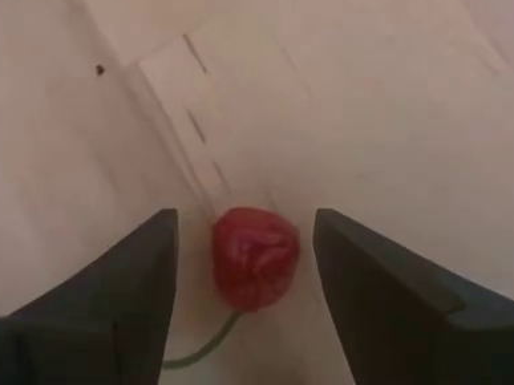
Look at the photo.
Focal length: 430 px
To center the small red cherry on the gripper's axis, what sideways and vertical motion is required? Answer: 0.0 in to the right and 0.2 in down in the gripper frame.
